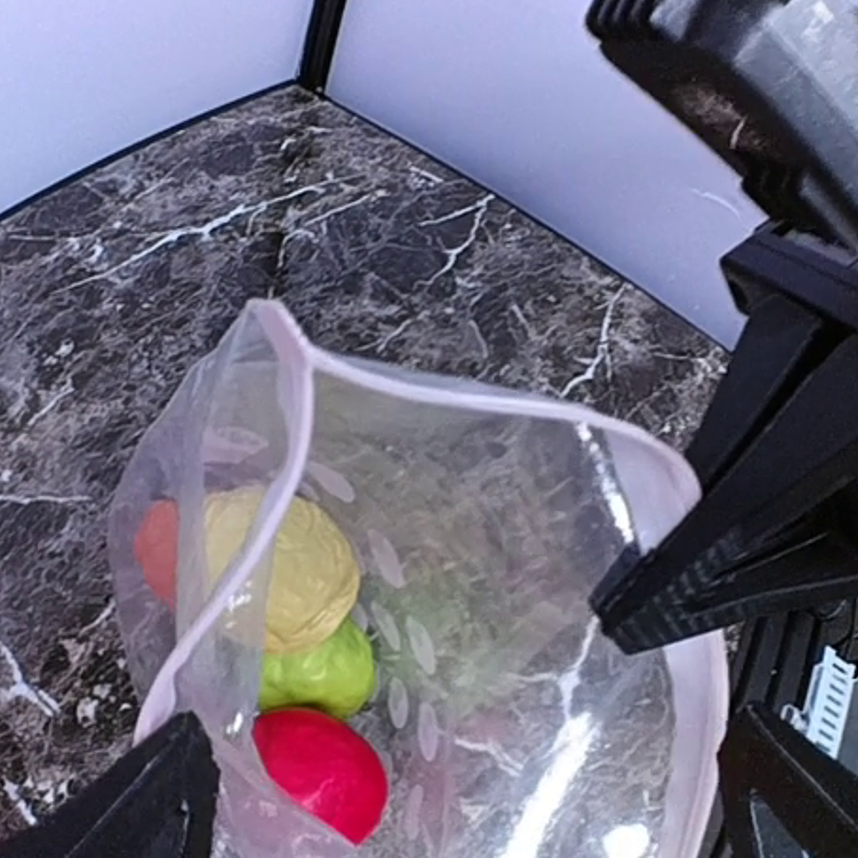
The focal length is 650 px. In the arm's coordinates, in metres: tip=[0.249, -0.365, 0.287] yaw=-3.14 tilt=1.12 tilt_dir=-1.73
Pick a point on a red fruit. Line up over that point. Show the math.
Red fruit: at (313, 755)
Where the gripper would land: (327, 807)
Offset right in the picture: about -0.008 m
Offset up in the picture: about 0.023 m
Picture right, in the arm's axes = (cos(yaw), sin(yaw)) = (cos(-3.14), sin(-3.14)) = (-1.000, -0.002)
Picture up, in the arm's axes = (-sin(yaw), cos(yaw)) = (0.002, -1.000)
Move = offset right * picture right + offset up * picture up = -0.008 * (-1.000, -0.002) + 0.023 * (0.002, -1.000) = (0.008, -0.023) m
Goal = tip + move = (0.249, -0.365) + (0.008, -0.023) = (0.257, -0.388) m
Distance to move = sqrt(0.008^2 + (-0.023)^2) = 0.024 m
Lined up before moving (within 0.02 m)? 0.024 >= 0.02, so no
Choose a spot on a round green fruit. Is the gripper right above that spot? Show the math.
Round green fruit: at (330, 677)
Where the gripper would land: (327, 807)
Offset right in the picture: about -0.002 m
Offset up in the picture: about 0.062 m
Picture right, in the arm's axes = (cos(yaw), sin(yaw)) = (cos(-3.14), sin(-3.14)) = (-1.000, -0.002)
Picture up, in the arm's axes = (-sin(yaw), cos(yaw)) = (0.002, -1.000)
Move = offset right * picture right + offset up * picture up = -0.002 * (-1.000, -0.002) + 0.062 * (0.002, -1.000) = (0.002, -0.062) m
Goal = tip + move = (0.249, -0.365) + (0.002, -0.062) = (0.251, -0.427) m
Distance to move = sqrt(0.002^2 + (-0.062)^2) = 0.062 m
Lined up (within 0.02 m)? 0.062 >= 0.02, so no
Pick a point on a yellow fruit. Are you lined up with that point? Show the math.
Yellow fruit: at (313, 576)
Where the gripper would land: (327, 807)
Offset right in the picture: about -0.017 m
Offset up in the picture: about 0.091 m
Picture right, in the arm's axes = (cos(yaw), sin(yaw)) = (cos(-3.14), sin(-3.14)) = (-1.000, -0.002)
Picture up, in the arm's axes = (-sin(yaw), cos(yaw)) = (0.002, -1.000)
Move = offset right * picture right + offset up * picture up = -0.017 * (-1.000, -0.002) + 0.091 * (0.002, -1.000) = (0.017, -0.091) m
Goal = tip + move = (0.249, -0.365) + (0.017, -0.091) = (0.266, -0.456) m
Distance to move = sqrt(0.017^2 + (-0.091)^2) = 0.093 m
Lined up (within 0.02 m)? 0.093 >= 0.02, so no
